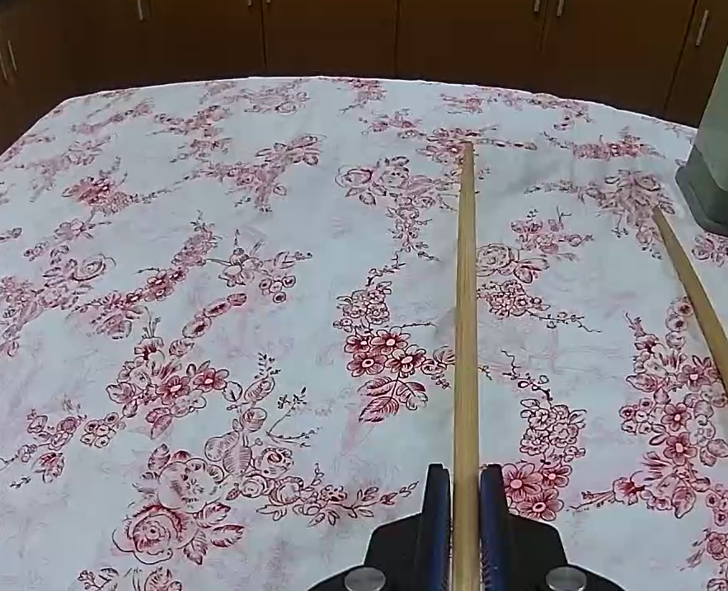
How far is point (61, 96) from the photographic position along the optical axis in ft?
4.717

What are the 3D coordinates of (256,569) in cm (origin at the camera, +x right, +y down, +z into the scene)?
(-3.0, 6.7, 11.2)

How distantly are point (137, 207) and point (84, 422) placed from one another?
120mm

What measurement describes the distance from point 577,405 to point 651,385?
0.029 m

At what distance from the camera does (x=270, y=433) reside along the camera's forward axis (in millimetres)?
140

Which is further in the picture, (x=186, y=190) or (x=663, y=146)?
(x=663, y=146)

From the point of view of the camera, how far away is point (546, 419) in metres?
0.139

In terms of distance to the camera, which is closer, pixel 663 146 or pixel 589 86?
pixel 663 146

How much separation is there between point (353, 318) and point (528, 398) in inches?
2.49

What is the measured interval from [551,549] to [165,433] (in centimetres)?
11.4

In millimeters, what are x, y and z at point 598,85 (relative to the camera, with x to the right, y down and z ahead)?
(604, -594, 1200)

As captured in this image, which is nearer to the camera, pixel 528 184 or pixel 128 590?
pixel 128 590

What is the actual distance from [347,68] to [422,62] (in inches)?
8.24

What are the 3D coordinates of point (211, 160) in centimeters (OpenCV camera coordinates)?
(-8.2, -7.2, 25.6)

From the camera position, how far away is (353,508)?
0.123 m

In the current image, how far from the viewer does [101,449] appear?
0.138m

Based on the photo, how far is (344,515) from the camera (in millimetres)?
122

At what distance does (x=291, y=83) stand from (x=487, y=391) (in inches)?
10.50

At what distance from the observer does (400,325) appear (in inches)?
6.60

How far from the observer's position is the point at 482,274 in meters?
0.184

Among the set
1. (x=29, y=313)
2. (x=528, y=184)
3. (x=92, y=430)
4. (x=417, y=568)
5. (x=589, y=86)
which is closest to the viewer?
(x=417, y=568)

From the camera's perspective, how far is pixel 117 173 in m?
0.257

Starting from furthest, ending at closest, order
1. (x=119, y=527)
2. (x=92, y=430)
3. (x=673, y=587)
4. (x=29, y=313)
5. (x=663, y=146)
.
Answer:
(x=663, y=146)
(x=29, y=313)
(x=92, y=430)
(x=119, y=527)
(x=673, y=587)
